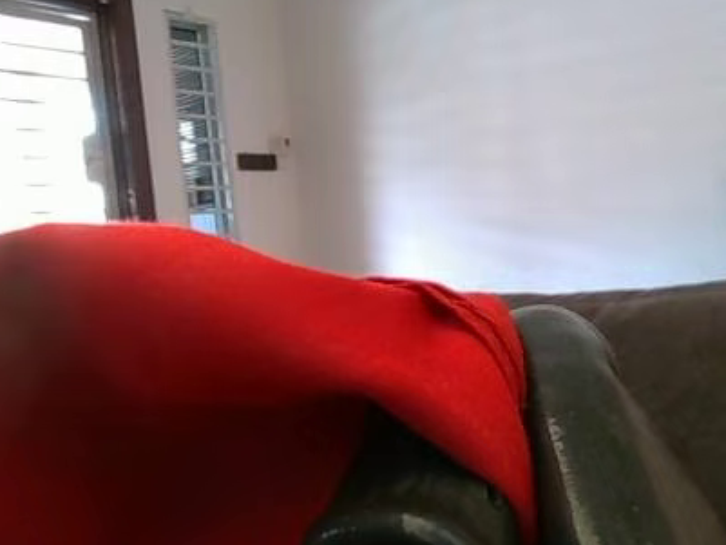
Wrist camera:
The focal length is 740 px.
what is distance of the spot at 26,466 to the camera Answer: Somewhere near 85mm.
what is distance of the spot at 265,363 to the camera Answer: Somewhere near 67mm.
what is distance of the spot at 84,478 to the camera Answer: Somewhere near 84mm.
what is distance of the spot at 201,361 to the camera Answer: Somewhere near 70mm.
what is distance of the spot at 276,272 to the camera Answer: Somewhere near 71mm.
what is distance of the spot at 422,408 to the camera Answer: Somewhere near 60mm.
